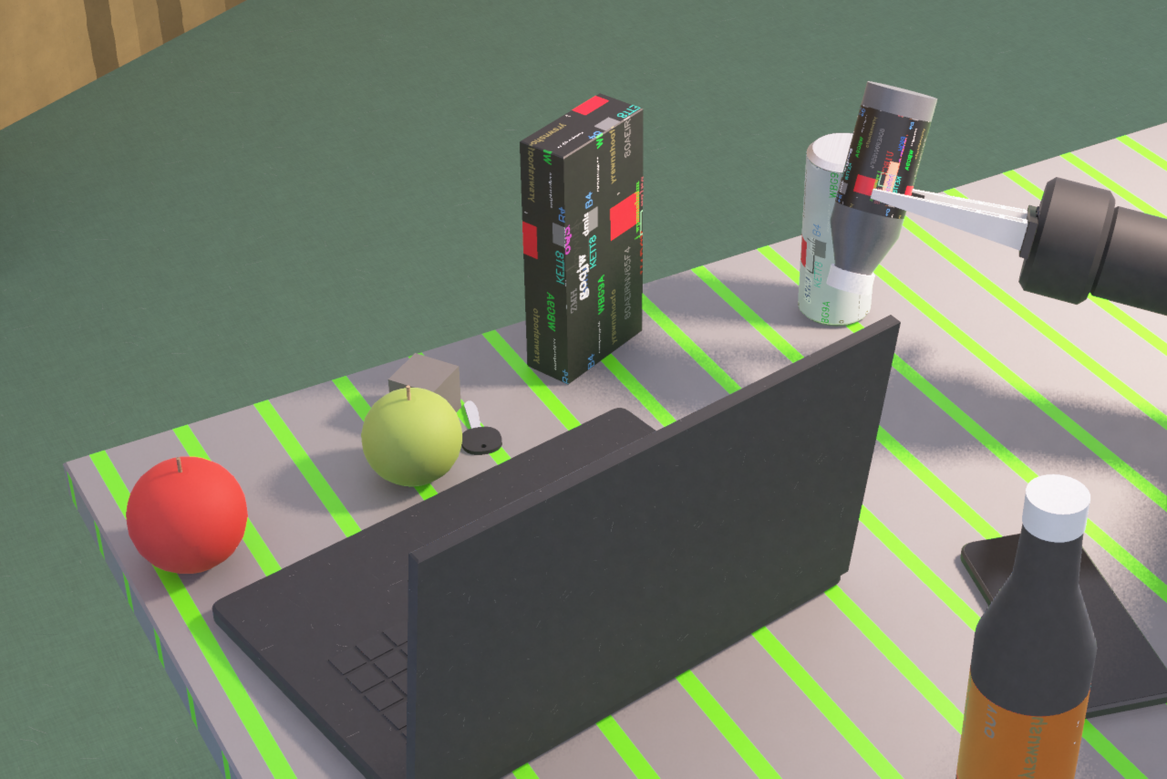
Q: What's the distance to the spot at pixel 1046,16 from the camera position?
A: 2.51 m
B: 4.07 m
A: B
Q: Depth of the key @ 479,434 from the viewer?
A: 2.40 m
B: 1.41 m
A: B
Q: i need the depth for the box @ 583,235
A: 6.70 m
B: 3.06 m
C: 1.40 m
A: C
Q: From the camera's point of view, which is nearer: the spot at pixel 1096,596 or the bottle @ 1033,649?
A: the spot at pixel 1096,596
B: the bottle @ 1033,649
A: B
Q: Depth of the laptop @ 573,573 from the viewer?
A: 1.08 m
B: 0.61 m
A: A
